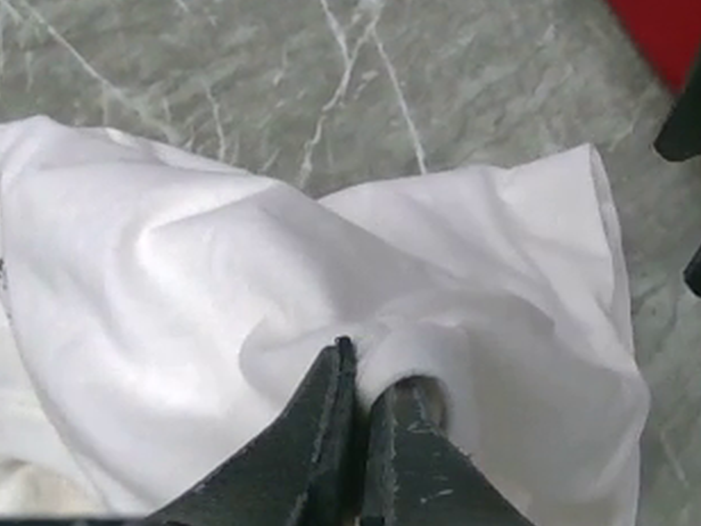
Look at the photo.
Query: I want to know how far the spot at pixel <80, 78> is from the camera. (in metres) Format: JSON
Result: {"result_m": 0.487}
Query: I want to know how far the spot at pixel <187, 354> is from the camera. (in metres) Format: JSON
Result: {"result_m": 0.197}
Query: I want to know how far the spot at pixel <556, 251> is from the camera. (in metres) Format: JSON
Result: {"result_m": 0.346}
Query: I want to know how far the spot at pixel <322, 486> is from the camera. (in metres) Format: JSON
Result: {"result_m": 0.090}
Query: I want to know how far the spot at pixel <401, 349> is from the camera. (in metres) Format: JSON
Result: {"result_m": 0.140}
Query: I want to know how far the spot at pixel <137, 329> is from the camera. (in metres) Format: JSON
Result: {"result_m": 0.204}
